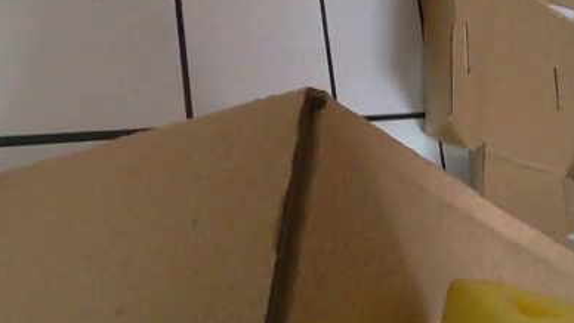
distance from camera to the box at (228, 277) (centimeters)	9
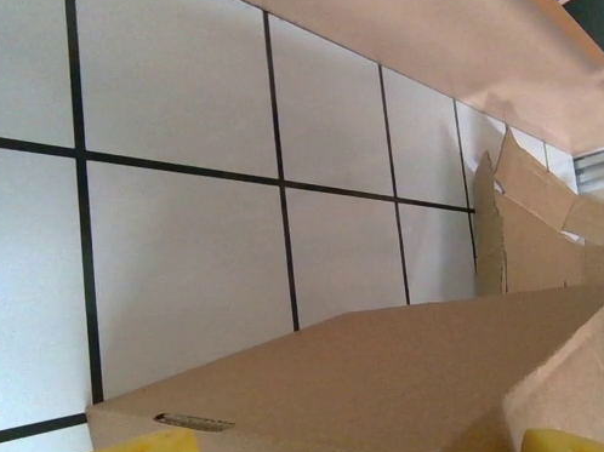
distance from camera to the box at (360, 435) (centimeters)	9
